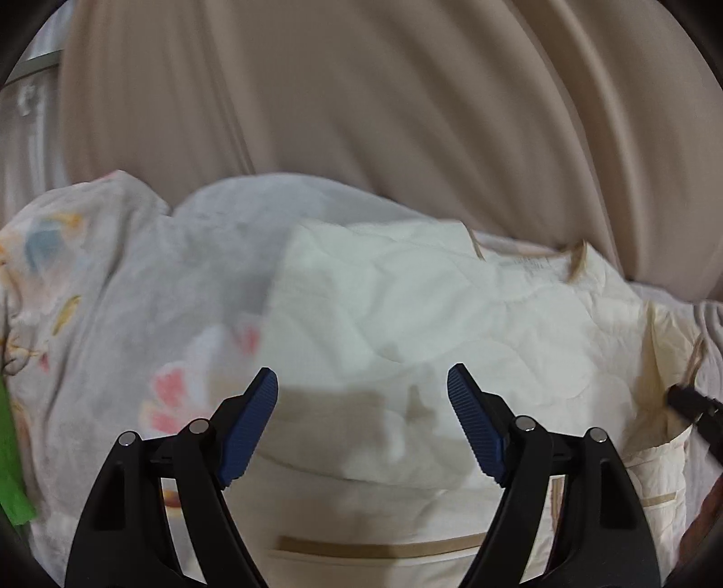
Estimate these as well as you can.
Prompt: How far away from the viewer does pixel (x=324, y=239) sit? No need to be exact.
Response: 24 cm

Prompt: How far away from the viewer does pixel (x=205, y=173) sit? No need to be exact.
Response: 32 cm

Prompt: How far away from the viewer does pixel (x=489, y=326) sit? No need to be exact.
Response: 21 cm

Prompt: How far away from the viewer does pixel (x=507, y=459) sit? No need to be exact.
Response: 6 cm

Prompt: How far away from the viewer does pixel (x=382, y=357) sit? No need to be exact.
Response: 19 cm

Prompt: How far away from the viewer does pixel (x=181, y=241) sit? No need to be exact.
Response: 27 cm

